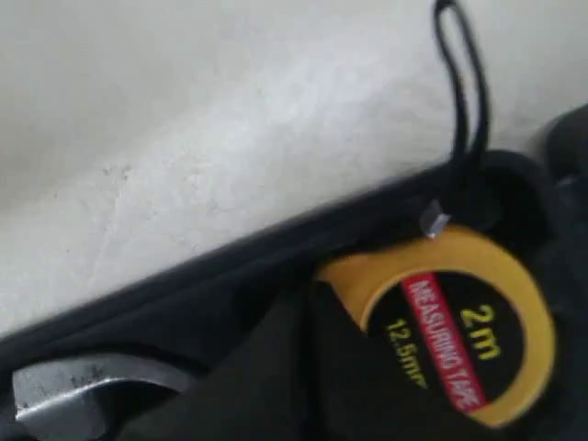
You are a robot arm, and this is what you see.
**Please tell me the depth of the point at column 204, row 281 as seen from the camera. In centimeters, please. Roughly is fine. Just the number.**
14

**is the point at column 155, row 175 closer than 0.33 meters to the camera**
Yes

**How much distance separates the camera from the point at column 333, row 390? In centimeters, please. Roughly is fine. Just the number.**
7

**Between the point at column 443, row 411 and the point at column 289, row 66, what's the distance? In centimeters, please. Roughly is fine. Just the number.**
11

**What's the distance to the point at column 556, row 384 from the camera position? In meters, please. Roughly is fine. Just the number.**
0.13

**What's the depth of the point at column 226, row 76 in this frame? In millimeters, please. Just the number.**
148

